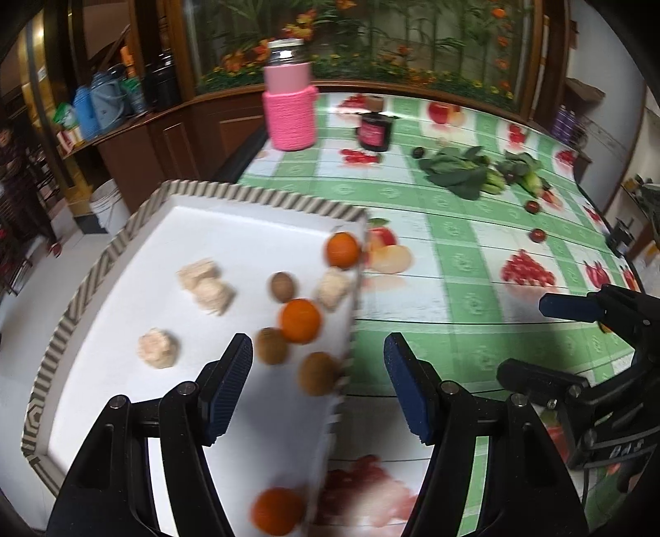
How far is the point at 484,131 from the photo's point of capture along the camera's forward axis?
0.410 metres

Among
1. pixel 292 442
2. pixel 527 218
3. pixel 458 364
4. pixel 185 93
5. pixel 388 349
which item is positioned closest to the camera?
pixel 388 349

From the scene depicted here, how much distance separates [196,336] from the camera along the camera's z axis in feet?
0.562

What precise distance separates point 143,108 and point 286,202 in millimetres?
1384

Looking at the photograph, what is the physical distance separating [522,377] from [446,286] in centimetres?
13.1

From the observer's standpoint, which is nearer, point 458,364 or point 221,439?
point 221,439

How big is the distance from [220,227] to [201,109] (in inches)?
45.69

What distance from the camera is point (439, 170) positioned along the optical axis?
1.039ft

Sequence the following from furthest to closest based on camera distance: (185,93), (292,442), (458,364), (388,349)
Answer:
(185,93)
(458,364)
(292,442)
(388,349)

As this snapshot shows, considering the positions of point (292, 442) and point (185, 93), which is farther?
point (185, 93)

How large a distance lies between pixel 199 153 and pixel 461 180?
1.325 m

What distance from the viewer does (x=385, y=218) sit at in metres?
0.265

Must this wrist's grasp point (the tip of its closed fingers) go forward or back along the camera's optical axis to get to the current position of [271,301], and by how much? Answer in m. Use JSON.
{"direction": "forward", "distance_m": 0.063}

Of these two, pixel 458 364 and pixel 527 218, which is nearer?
pixel 458 364

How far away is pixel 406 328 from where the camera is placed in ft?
0.607

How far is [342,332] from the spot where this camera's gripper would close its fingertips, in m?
0.051

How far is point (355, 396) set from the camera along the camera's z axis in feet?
0.504

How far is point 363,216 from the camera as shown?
21.8cm

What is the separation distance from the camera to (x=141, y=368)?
5.86 inches

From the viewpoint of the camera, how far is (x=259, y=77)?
2.977ft

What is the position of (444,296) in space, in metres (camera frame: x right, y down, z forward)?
(0.110, 0.022, 0.201)

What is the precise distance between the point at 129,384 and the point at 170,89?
1316mm

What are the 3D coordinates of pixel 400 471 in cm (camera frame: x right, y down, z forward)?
(5.2, 12.7, 11.7)

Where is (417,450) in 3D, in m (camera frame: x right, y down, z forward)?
(0.065, 0.116, 0.125)

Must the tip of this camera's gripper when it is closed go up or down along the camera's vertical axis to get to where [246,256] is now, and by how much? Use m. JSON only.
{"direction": "up", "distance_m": 0.048}

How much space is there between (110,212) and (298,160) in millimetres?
1586

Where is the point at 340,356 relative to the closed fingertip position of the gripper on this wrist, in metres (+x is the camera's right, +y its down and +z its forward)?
(0.016, 0.023, 0.035)
